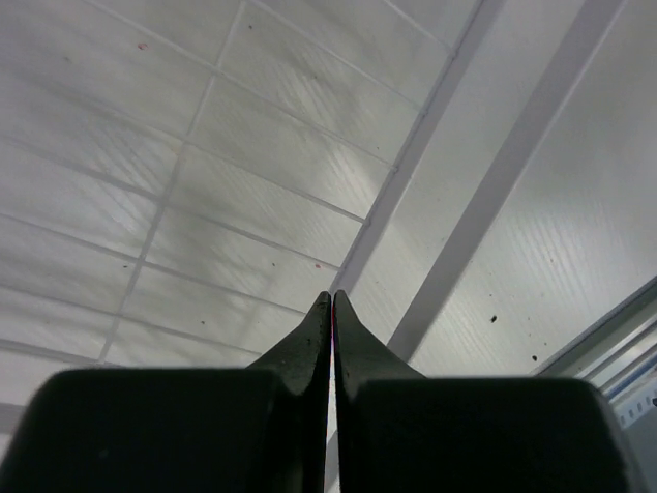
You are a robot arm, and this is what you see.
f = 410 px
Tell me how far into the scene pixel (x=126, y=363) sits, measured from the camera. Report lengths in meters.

0.225 m.

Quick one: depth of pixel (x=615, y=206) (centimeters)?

29.3 cm.

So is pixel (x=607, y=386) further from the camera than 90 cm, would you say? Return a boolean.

False

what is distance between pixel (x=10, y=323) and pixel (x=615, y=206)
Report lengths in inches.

15.2 in.

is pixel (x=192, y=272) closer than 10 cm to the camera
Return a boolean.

False

